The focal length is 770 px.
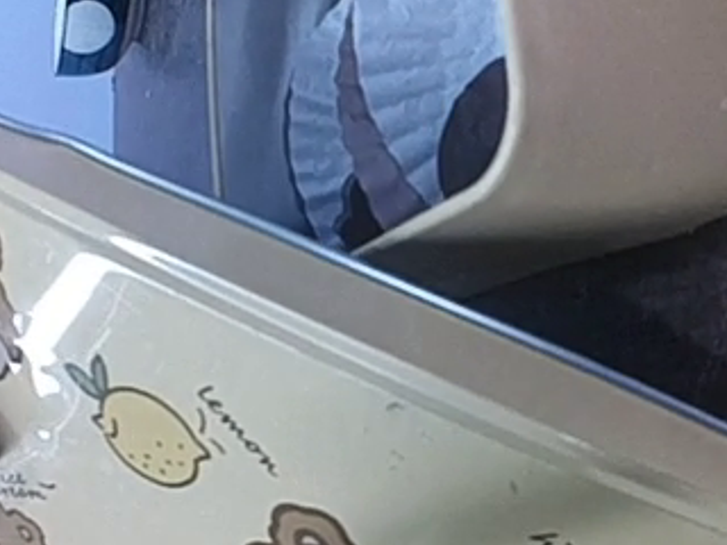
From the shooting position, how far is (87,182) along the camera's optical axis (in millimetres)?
112

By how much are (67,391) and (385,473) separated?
0.057m

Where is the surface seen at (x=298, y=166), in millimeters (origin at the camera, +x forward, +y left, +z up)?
(193, 17, 26)

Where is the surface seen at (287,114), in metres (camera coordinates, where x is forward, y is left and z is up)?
(0.196, 0.020, 0.040)

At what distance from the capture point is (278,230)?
0.360ft

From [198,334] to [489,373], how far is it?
0.130ft

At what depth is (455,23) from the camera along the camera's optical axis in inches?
5.97

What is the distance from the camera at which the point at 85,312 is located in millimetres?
112

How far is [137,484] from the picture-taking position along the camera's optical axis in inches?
4.77

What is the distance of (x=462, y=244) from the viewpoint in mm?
104

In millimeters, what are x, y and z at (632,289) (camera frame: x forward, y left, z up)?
(130, -47, -3)

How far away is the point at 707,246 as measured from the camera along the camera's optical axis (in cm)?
11.5

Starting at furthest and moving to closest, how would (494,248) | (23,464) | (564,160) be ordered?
1. (23,464)
2. (494,248)
3. (564,160)

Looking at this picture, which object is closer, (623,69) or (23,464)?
(623,69)

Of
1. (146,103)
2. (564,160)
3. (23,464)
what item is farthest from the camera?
(146,103)

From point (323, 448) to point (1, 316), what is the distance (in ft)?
0.200

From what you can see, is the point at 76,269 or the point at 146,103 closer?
the point at 76,269

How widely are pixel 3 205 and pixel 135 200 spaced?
0.022 metres

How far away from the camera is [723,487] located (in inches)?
3.15

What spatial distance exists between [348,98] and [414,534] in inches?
3.41

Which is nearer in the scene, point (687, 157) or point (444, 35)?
point (687, 157)

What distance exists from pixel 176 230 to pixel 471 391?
4.7 cm

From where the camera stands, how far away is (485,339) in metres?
0.097
